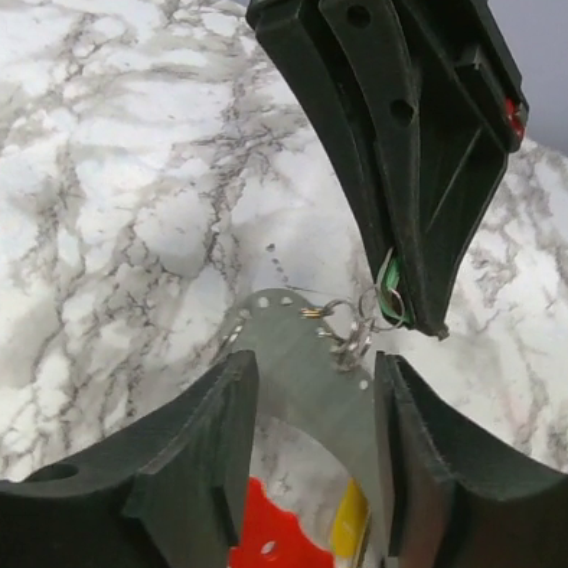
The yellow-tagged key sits 12.5 centimeters from the gripper's fingertips.
